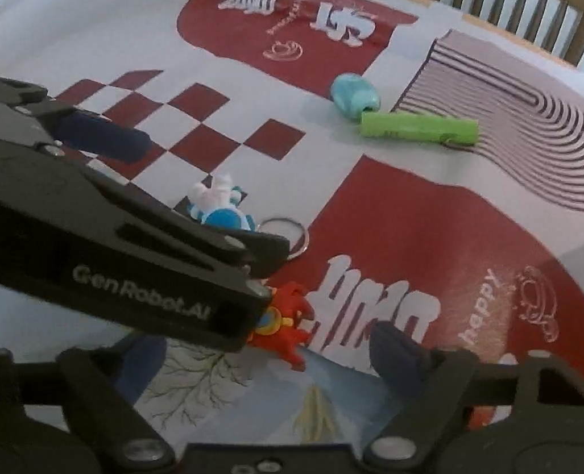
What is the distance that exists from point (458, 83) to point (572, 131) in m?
0.112

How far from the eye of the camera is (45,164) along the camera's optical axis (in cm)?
9.8

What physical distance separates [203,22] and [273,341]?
1.049ft

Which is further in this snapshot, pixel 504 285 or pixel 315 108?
pixel 315 108

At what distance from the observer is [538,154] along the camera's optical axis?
0.282 metres

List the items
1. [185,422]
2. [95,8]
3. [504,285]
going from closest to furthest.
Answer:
1. [185,422]
2. [504,285]
3. [95,8]

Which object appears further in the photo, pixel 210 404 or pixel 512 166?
pixel 512 166

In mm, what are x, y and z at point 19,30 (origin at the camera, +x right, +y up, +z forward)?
(-305, 233, 363)

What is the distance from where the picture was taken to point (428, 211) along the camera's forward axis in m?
0.236

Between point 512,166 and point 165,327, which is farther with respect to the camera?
point 512,166

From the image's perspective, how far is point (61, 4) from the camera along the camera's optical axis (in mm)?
396

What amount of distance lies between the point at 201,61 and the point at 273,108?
86mm

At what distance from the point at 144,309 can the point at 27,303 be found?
5.76 inches

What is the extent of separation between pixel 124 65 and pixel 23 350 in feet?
0.805

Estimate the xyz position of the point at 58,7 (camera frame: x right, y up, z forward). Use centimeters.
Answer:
(-27.4, 27.4, 39.4)

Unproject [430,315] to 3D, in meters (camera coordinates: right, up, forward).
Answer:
(0.065, -0.037, 0.188)

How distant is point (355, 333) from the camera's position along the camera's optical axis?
0.189 meters

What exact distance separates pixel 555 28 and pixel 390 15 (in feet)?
2.579

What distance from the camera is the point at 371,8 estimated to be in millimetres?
404

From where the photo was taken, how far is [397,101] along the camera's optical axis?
11.97 inches

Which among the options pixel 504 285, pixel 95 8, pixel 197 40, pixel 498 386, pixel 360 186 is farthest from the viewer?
pixel 95 8

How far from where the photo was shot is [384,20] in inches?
13.89

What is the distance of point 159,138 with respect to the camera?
25.7 centimetres
